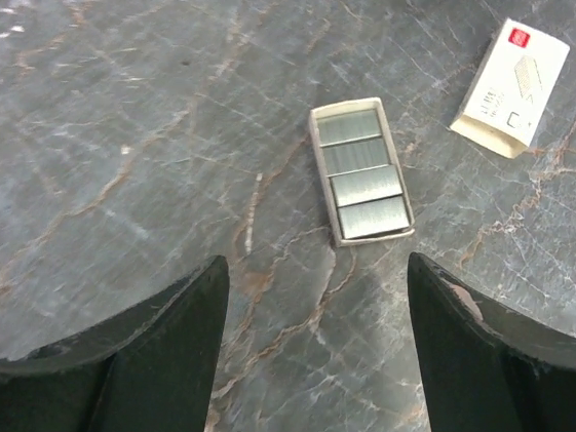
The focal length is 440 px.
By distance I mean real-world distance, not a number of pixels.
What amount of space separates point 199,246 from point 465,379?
0.383 feet

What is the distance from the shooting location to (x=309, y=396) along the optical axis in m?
0.167

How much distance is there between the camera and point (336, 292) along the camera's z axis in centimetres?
17.5

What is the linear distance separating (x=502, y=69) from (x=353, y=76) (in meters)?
0.063

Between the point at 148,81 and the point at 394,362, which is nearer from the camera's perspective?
the point at 394,362

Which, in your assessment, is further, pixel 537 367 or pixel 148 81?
pixel 148 81

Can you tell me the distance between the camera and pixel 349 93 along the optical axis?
0.637 ft

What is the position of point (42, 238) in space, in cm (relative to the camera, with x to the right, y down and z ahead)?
(-9.5, 0.9, 17.9)

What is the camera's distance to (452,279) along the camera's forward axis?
11.6 centimetres

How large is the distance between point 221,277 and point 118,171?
0.250 ft

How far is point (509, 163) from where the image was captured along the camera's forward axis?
0.187 m

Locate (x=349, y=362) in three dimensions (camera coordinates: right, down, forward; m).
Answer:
(0.024, 0.056, 0.169)

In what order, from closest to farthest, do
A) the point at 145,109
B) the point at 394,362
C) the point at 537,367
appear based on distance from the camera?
1. the point at 537,367
2. the point at 394,362
3. the point at 145,109

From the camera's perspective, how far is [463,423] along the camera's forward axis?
3.56 inches

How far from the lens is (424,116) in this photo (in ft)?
0.630

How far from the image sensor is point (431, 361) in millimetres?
115

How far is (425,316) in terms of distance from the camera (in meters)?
0.121

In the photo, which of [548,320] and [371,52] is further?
[371,52]

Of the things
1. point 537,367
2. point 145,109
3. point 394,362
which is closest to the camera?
point 537,367

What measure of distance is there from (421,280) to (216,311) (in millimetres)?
61

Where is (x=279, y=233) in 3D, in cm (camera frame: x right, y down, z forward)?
(-0.3, 0.7, 18.0)

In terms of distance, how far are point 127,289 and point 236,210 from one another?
0.168 ft

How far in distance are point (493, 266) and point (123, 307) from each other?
0.485 ft
